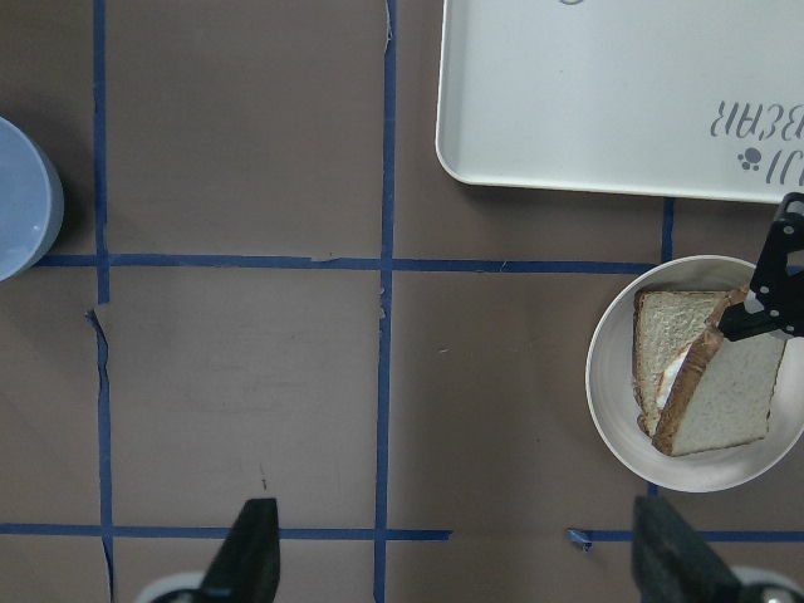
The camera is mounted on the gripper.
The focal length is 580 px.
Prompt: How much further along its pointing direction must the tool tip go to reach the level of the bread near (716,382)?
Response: I'd say 0.30 meters.

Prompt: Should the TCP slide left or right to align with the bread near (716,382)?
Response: Easy: right.

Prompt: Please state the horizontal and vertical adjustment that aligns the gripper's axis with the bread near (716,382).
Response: Go 0.23 meters to the right and 0.04 meters down.

